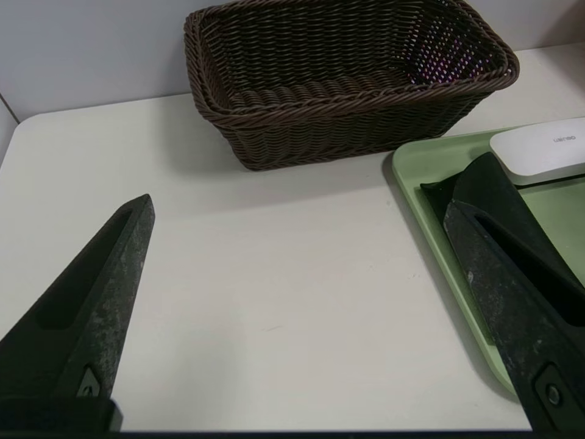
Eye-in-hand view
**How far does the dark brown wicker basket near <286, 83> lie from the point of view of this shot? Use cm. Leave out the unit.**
49.7

